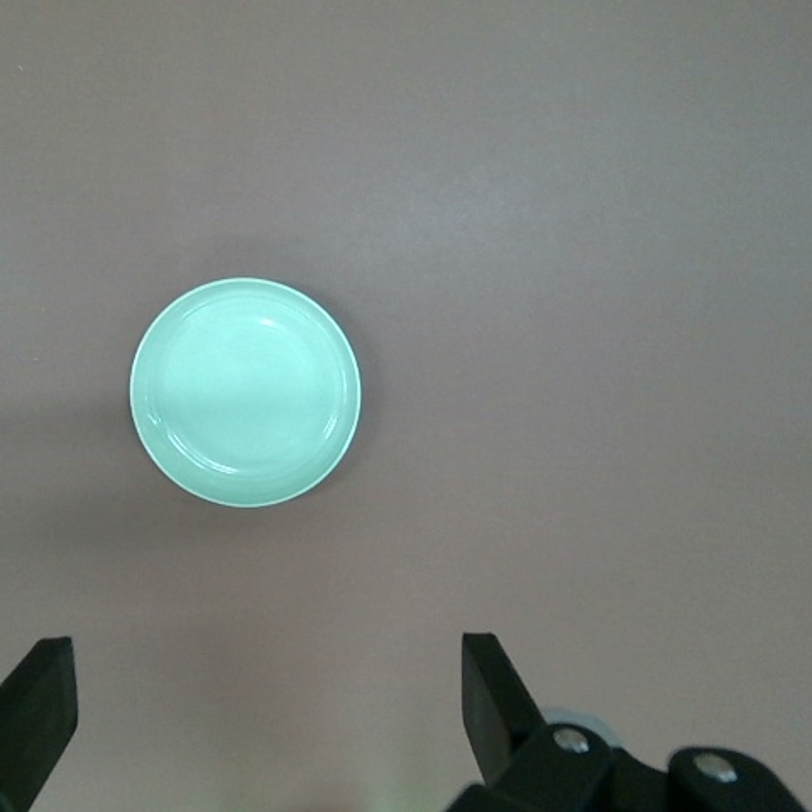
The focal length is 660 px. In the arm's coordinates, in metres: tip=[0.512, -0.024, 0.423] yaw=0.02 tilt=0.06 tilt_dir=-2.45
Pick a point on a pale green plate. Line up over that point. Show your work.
Pale green plate: at (247, 391)
Where the gripper would land: (316, 403)
Gap right in the picture ≈ -0.062 m
Gap up in the picture ≈ 0.010 m
Picture right, in the arm's axes = (cos(yaw), sin(yaw)) = (cos(0.02), sin(0.02)) = (1.000, 0.020)
Picture up, in the arm's axes = (-sin(yaw), cos(yaw)) = (-0.020, 1.000)
Move = gap right · picture right + gap up · picture up = -0.062 · (1.000, 0.020) + 0.010 · (-0.020, 1.000) = (-0.062, 0.009) m
New position = tip + move = (0.512, -0.024) + (-0.062, 0.009) = (0.450, -0.015) m
Length of the move = √((-0.062)² + 0.009²) = 0.063 m
Lined up before moving (within 0.02 m)? 0.063 ≥ 0.02, so no
